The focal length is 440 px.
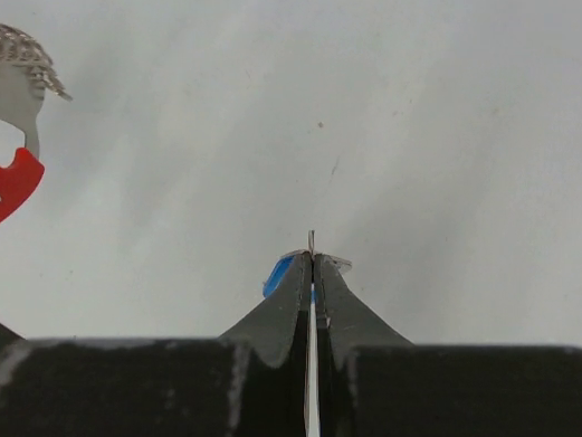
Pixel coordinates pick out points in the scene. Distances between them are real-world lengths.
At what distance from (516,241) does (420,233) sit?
69 millimetres

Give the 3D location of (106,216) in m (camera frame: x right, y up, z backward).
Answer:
(-0.138, 0.002, -0.334)

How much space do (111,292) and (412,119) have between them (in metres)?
0.26

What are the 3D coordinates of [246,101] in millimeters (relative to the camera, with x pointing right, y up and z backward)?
(-34, 90, -338)

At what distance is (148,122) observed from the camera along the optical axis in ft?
1.12

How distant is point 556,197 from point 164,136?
295mm

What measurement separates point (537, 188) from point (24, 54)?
0.33 m

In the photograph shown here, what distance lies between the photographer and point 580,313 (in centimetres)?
29.1

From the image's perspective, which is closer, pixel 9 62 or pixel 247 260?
pixel 9 62

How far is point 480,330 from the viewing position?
0.974 feet

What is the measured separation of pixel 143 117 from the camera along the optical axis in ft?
1.12

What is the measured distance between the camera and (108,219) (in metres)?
0.33

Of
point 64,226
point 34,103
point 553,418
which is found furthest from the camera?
point 64,226

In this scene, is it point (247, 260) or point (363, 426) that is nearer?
point (363, 426)

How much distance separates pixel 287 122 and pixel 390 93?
0.267ft

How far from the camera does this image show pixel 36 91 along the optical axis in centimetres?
24.0

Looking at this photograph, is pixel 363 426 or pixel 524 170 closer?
pixel 363 426

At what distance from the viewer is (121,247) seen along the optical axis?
1.082 ft

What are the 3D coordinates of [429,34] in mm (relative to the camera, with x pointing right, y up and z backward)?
(108, 144, -332)

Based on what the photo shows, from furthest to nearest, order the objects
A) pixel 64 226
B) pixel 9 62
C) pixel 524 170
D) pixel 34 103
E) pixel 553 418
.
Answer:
pixel 64 226 > pixel 524 170 > pixel 34 103 > pixel 9 62 > pixel 553 418

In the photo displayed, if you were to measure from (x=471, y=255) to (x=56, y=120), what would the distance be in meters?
0.33

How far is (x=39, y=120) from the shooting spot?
350mm

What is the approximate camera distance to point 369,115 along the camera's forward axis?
0.33m
